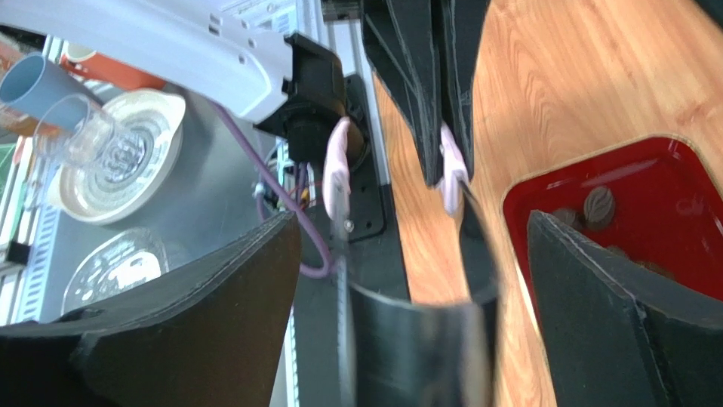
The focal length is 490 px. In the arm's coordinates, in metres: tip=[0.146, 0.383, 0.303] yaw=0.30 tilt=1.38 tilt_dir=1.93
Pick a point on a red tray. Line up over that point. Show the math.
Red tray: pixel (672, 229)
Where the gripper would land: (526, 349)
Offset right in the image ~ 0.125 m
Offset up in the image ~ 0.084 m
Image right, in the arm's axes = (cos(yaw), sin(yaw)) = (cos(0.30), sin(0.30)) = (0.955, 0.296)
Image up, in the arm's axes = (-sin(yaw), cos(yaw)) = (-0.296, 0.955)
Move = offset right * image right + offset up * image up = 0.125 * (0.955, 0.296) + 0.084 * (-0.296, 0.955) = (0.095, 0.117) m
New position = tip + move = (0.146, 0.383) + (0.095, 0.117) = (0.241, 0.500) m
Length of the move = sqrt(0.095**2 + 0.117**2) = 0.151 m
Lined up to begin with (within 0.02 m)? 0.151 >= 0.02, so no
